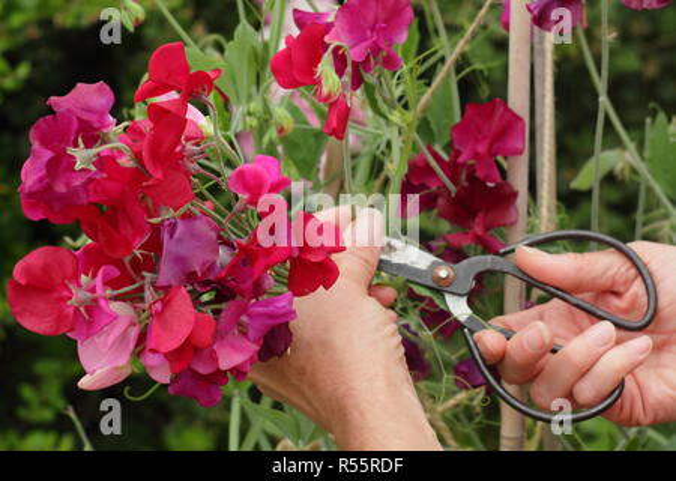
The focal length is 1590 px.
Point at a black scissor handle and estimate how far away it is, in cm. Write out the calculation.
Pixel: (559, 293)
Edge pixels: (457, 265), (655, 289)
Size in the image = √((655 − 457)² + (289 − 265)²) = 199 px
Real size ≈ 12.5 cm
Depth = focal length × real size ÷ size in the image = 1590 × 12.5 ÷ 199 = 99.9 cm
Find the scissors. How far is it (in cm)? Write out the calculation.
Pixel: (472, 323)
Edge pixels: (379, 263), (646, 326)
Size in the image = √((646 − 379)² + (326 − 263)²) = 274 px
Real size ≈ 17.1 cm
Depth = focal length × real size ÷ size in the image = 1590 × 17.1 ÷ 274 = 99.2 cm
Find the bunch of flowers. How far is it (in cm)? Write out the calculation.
Pixel: (161, 239)
Edge pixels: (65, 95), (248, 369)
Size in the image = √((248 − 65)² + (369 − 95)²) = 329 px
Real size ≈ 17.2 cm
Depth = focal length × real size ÷ size in the image = 1590 × 17.2 ÷ 329 = 83.1 cm
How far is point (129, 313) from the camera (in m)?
0.831
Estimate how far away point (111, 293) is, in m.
0.823
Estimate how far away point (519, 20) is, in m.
1.016
